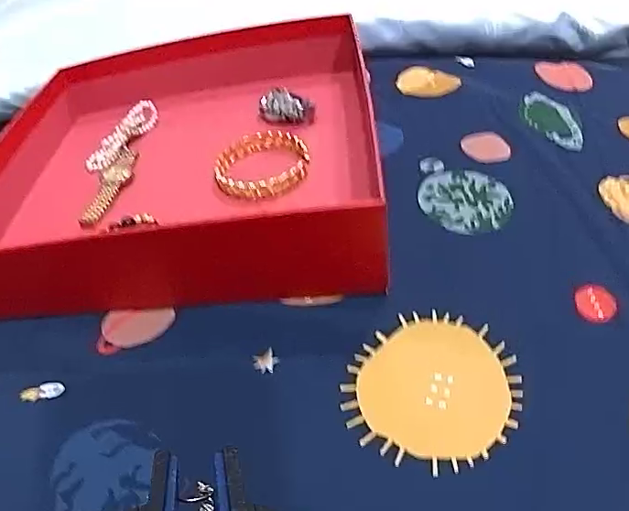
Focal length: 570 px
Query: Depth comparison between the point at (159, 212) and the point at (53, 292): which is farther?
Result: point at (159, 212)
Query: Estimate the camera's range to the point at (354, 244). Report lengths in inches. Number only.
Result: 9.1
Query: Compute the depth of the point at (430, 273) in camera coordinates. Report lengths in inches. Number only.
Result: 10.2
